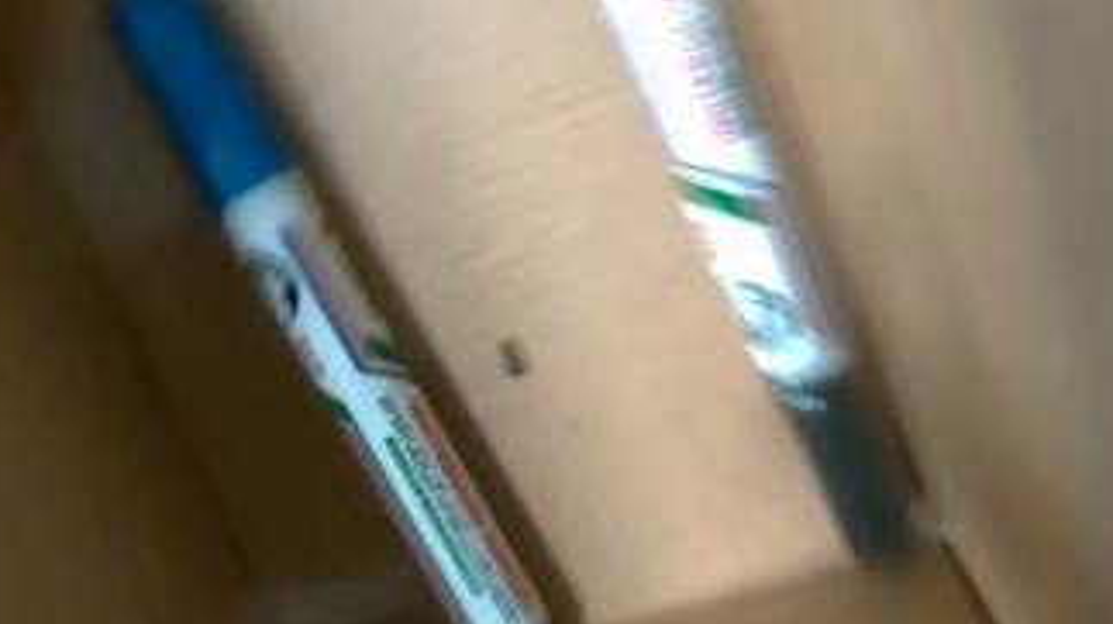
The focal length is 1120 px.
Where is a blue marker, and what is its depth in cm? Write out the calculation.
Location: (174, 43)
Edge pixels: (295, 349), (370, 307)
Apparent size = √((370 - 295)² + (349 - 307)²) = 86 px
Physical size ≈ 1.5 cm
Depth = focal length × physical size / apparent size = 1120 × 1.5 / 86 = 19.5 cm
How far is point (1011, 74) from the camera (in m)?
0.186
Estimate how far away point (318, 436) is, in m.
0.206
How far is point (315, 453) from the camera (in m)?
0.207
